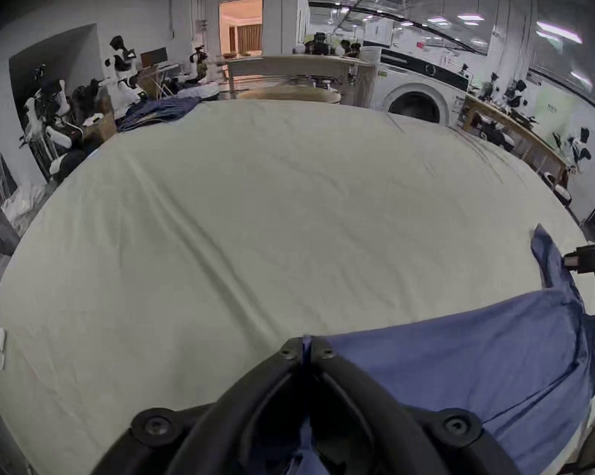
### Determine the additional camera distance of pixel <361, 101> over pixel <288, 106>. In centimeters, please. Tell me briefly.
Something like 47.1 cm.

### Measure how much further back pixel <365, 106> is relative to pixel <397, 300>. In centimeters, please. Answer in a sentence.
That's about 86.4 cm.

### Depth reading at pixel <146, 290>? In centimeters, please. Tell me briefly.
18.2 cm from the camera.

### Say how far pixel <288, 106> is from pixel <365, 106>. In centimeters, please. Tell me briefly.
About 70.8 cm.

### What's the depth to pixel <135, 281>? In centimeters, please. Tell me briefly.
About 18.7 cm.

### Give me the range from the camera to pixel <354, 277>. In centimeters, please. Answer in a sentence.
The depth is 20.7 cm.

